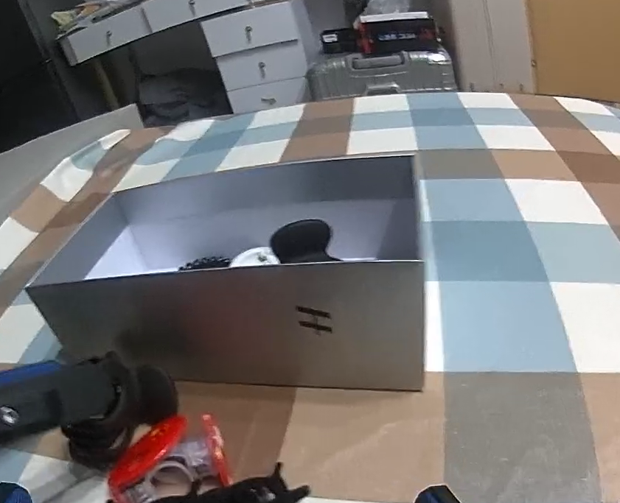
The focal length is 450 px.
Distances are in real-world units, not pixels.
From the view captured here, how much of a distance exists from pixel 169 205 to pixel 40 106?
6.522 feet

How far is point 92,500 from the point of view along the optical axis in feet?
0.502

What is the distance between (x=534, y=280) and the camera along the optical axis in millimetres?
226

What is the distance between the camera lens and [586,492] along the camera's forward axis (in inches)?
4.98

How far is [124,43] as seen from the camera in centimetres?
159.5

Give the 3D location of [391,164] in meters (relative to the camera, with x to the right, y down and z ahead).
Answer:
(0.042, -0.045, 0.227)

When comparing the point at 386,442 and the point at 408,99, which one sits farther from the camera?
the point at 408,99

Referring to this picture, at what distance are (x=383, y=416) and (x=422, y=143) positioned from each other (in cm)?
29.2

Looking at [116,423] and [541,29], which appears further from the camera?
[541,29]

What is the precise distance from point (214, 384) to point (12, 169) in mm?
553

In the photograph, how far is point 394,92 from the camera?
4.528ft

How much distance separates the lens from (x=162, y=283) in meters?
0.170

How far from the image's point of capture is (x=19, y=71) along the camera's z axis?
1651 millimetres

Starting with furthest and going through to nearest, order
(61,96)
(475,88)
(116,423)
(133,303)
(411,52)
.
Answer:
(61,96)
(475,88)
(411,52)
(133,303)
(116,423)

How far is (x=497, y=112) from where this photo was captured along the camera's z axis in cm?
45.4

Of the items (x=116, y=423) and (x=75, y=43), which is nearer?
(x=116, y=423)

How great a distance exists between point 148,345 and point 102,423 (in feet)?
0.165

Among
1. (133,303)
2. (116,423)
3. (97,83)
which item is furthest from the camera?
(97,83)

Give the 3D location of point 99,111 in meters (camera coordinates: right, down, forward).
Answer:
(-0.937, -0.704, 1.908)

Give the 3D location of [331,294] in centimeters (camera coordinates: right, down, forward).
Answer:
(0.8, 1.5, 16.0)

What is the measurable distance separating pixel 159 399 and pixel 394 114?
41.2 centimetres

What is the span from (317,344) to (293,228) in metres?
0.061

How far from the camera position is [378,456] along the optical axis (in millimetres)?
156
